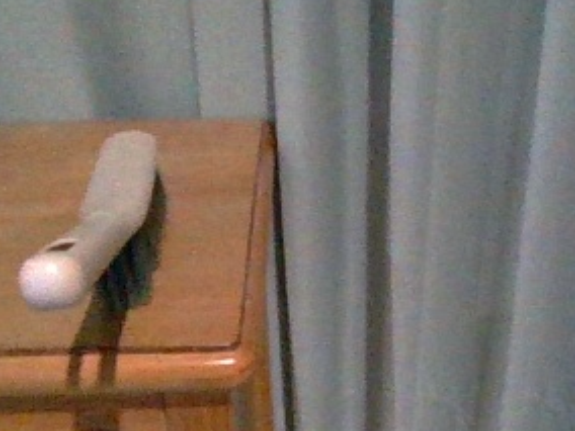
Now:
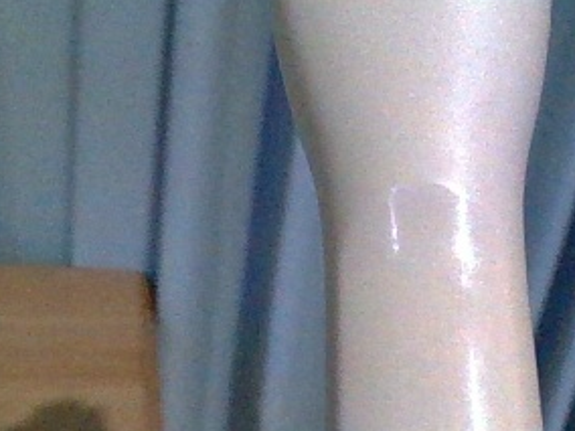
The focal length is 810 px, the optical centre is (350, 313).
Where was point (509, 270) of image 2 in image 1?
moved
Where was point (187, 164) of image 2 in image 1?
out of view
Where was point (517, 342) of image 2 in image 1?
moved
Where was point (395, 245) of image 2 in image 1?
moved
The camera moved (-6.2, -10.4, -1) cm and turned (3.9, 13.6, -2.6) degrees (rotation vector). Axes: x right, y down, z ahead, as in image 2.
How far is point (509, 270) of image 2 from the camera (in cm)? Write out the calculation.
Same point in image 1: it moved, so can't triangulate
Estimated depth ≈ 8.6 cm
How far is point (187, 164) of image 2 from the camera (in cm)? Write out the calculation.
Same point in image 1: out of view, so can't triangulate
Estimated depth ≈ 66.8 cm
